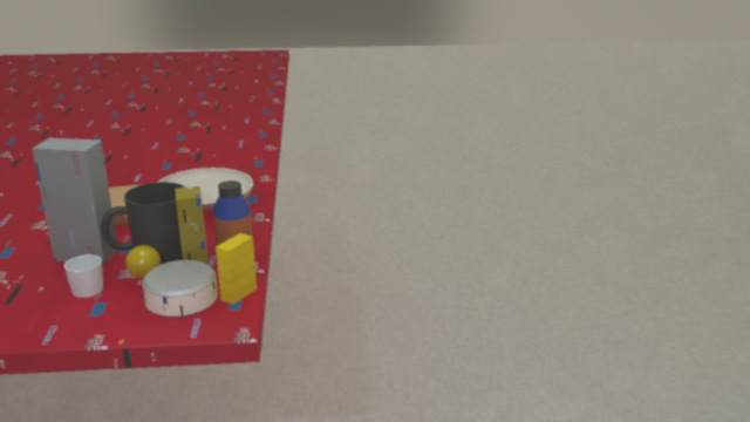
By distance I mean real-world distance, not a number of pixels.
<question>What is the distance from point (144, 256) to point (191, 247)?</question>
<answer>5.8 centimetres</answer>
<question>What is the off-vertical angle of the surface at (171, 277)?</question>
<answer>90°</answer>
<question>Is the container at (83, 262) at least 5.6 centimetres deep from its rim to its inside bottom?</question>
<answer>No</answer>
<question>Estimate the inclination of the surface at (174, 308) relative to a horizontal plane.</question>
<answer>90°</answer>
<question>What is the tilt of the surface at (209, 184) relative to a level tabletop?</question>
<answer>1°</answer>
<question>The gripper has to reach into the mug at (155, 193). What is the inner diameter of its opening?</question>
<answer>7.5 centimetres</answer>
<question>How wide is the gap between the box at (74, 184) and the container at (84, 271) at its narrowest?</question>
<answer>4.5 centimetres</answer>
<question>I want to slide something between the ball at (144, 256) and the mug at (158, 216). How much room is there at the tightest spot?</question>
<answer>0.6 centimetres</answer>
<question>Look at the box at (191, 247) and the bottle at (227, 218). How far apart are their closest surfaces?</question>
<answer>1.8 centimetres</answer>
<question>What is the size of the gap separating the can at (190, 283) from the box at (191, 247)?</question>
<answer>1.2 centimetres</answer>
